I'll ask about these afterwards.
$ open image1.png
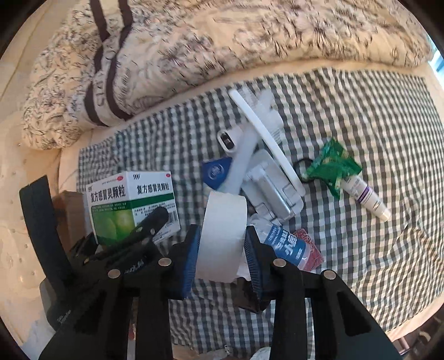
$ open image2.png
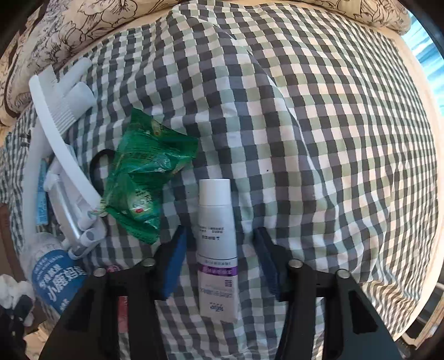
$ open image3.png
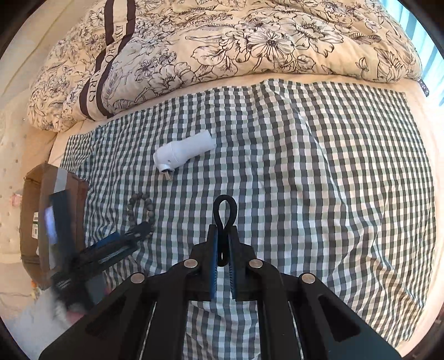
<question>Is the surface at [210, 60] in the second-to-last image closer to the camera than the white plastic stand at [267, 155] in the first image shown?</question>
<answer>Yes.</answer>
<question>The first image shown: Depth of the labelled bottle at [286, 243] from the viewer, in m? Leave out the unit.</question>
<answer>0.177</answer>
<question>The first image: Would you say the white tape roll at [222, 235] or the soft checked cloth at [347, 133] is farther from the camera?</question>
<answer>soft checked cloth</answer>
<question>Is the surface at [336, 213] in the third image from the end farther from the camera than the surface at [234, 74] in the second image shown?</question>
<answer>Yes.</answer>
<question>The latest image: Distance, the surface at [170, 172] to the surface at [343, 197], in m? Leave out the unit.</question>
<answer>0.258</answer>
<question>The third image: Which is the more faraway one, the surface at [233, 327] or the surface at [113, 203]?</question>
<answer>surface at [113, 203]</answer>
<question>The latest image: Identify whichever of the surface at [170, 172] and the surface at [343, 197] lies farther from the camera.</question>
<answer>surface at [170, 172]</answer>
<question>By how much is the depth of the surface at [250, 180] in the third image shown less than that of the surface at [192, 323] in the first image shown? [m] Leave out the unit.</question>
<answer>0.038</answer>
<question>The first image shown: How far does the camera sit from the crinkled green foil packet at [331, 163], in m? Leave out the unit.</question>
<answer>0.202</answer>
